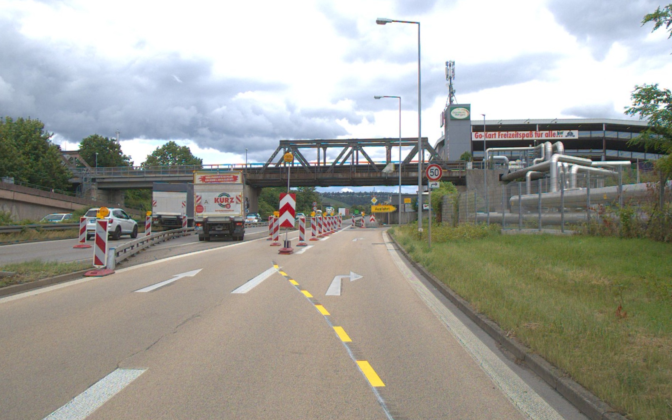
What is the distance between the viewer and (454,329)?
8.62 meters

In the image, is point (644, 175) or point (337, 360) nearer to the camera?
point (337, 360)

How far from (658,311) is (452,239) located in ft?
70.8

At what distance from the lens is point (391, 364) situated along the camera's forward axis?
6.62 metres

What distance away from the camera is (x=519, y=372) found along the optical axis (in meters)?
6.26

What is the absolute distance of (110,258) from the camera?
50.8 feet

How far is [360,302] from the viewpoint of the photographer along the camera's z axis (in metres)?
11.1

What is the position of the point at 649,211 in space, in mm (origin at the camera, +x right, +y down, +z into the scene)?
(9769, 49, 19806)

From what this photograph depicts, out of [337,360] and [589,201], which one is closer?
[337,360]

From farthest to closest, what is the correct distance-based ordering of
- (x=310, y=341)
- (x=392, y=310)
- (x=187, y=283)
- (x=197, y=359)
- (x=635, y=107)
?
(x=635, y=107)
(x=187, y=283)
(x=392, y=310)
(x=310, y=341)
(x=197, y=359)

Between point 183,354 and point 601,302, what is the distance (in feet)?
19.2

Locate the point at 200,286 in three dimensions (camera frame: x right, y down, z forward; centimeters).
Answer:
(-282, 151, 1333)

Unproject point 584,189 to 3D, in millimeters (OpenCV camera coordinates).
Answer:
(9541, -746, 24388)

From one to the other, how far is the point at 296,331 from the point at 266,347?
1003mm

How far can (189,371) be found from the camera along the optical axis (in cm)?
618

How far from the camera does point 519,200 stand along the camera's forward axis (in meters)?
31.5

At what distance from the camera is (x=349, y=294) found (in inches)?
480

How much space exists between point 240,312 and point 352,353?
127 inches

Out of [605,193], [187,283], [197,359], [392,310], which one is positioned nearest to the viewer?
[197,359]

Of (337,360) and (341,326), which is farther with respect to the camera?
(341,326)

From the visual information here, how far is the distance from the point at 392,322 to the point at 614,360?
12.6 ft

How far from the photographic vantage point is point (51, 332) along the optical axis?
320 inches

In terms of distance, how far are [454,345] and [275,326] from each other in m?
2.51
